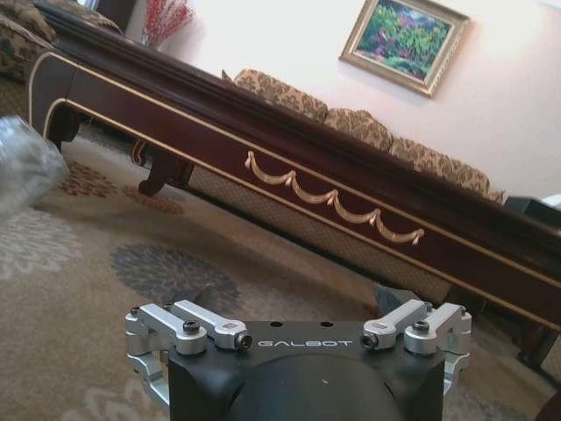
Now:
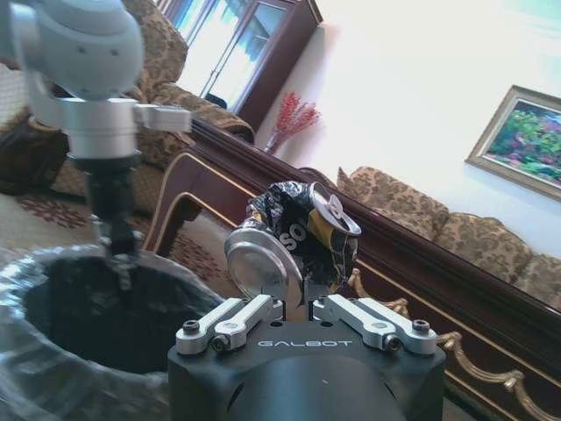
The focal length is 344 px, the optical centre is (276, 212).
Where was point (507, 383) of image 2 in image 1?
[370, 220]
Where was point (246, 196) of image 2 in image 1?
[135, 96]
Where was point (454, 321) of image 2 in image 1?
[332, 182]
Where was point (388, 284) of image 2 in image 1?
[279, 161]
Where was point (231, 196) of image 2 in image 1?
[119, 99]
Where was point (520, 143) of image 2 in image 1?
[383, 38]
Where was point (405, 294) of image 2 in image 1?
[293, 167]
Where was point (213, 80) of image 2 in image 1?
out of view
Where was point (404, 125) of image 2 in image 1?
[281, 23]
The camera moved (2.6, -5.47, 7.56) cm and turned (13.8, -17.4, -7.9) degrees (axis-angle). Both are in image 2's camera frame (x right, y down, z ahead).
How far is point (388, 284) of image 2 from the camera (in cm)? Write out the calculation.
Match in image 1: (279, 161)
Lens distortion: small
With the camera's turn undone = (279, 161) rotated by (-13.8, 17.4, 7.9) degrees = (389, 253)
Disparity in y = 253 - 284 = -31 px
Pixels from centre = 253 - 212 = 41 px
Depth = (focal length * move down - pixels from centre * move ahead) / disparity = (344 * (-5.47) - 41 * 7.56) / (-31) = (-1881.68 - 309.96) / (-31) = -2191.64 / (-31) = 70.7 cm
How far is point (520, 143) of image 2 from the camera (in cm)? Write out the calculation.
Match in image 1: (383, 38)
Lens distortion: small
With the camera's turn undone = (383, 38) rotated by (-13.8, 17.4, 7.9) degrees = (518, 138)
Disparity in y = 138 - 143 = -5 px, too small to triangulate
Estimated depth ≈ 243.6 cm
